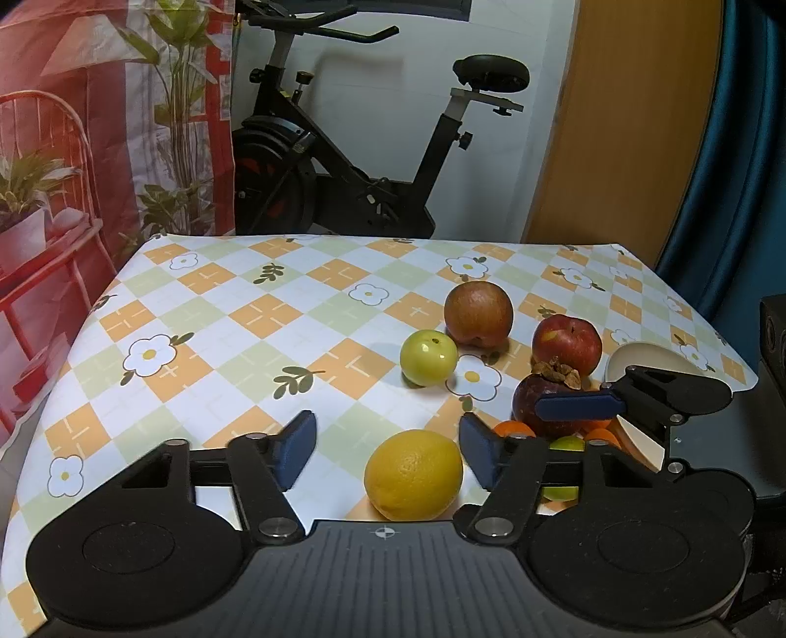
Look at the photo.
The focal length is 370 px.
(1) Suppose the image were accidentally flipped horizontally. Would the red apple at (566, 345) then show up to the right or left of the green apple at (429, 357)?
Options: left | right
Solution: left
(2) Turn the picture a full 360 degrees. Is the green apple at (429, 357) now to the right or left of the red apple at (566, 345)?
Options: left | right
Solution: left
(3) To stretch a string straight from the camera to one object, which needs the shorter string, the yellow lemon or the red apple at (566, 345)?
Options: the yellow lemon | the red apple
Solution: the yellow lemon
(4) Scanning upward from the bottom edge of the image, which of the yellow lemon or the red apple at (566, 345) do you hit last?
Options: the red apple | the yellow lemon
Solution: the red apple
(5) Would the green apple at (429, 357) need a longer hook than the yellow lemon to pull it in to the camera?
Options: yes | no
Solution: yes
